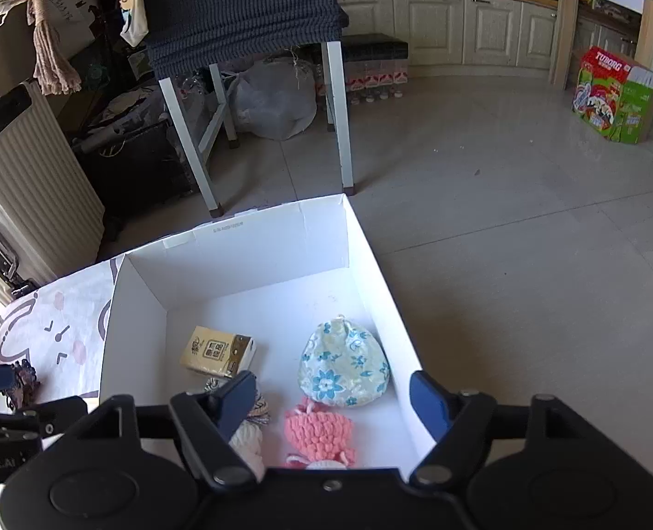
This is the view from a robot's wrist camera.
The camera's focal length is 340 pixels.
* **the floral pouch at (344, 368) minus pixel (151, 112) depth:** -47.1 cm
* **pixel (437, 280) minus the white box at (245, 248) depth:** 23.5 cm
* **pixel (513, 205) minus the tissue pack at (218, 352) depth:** 39.2 cm
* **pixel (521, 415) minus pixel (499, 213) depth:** -65.3 cm
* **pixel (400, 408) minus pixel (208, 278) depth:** -9.0 cm
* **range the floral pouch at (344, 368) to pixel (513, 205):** 65.7 cm
